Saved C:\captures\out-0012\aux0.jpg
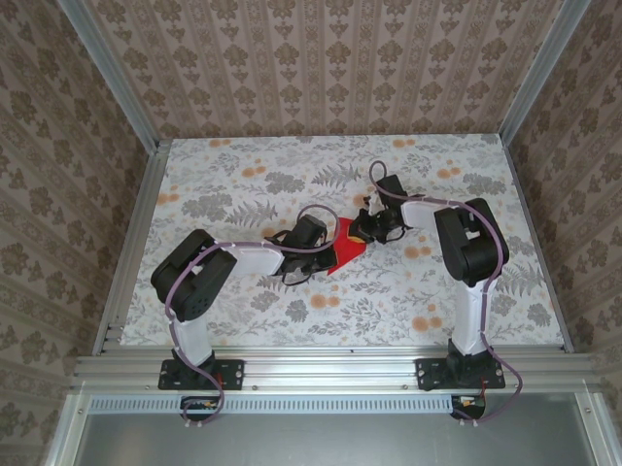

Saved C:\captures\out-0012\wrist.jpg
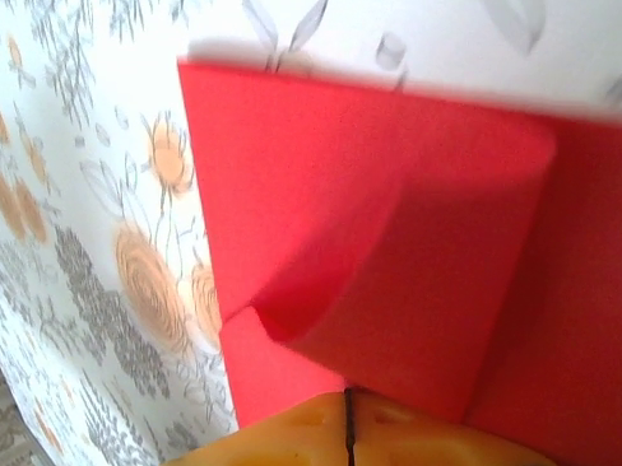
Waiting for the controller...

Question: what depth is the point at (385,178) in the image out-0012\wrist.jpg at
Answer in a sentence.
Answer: Seen from the camera, the point at (385,178) in the image out-0012\wrist.jpg lies at a depth of 68 mm.

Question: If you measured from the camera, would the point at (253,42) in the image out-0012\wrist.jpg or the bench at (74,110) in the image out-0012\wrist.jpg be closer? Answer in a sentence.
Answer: Weighing the point at (253,42) in the image out-0012\wrist.jpg against the bench at (74,110) in the image out-0012\wrist.jpg for camera distance, the nearer is the point at (253,42) in the image out-0012\wrist.jpg.

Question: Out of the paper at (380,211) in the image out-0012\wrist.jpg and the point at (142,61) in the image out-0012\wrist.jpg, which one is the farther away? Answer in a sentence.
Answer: Out of the paper at (380,211) in the image out-0012\wrist.jpg and the point at (142,61) in the image out-0012\wrist.jpg, the one further from the camera is the point at (142,61) in the image out-0012\wrist.jpg.

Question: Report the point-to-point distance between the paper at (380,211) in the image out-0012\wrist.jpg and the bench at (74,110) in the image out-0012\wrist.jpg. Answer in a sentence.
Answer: Between the paper at (380,211) in the image out-0012\wrist.jpg and the bench at (74,110) in the image out-0012\wrist.jpg, the distance is 110 mm.

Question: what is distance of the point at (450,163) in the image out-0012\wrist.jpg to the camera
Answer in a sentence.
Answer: The point at (450,163) in the image out-0012\wrist.jpg lies at roughly 60 mm from the camera.

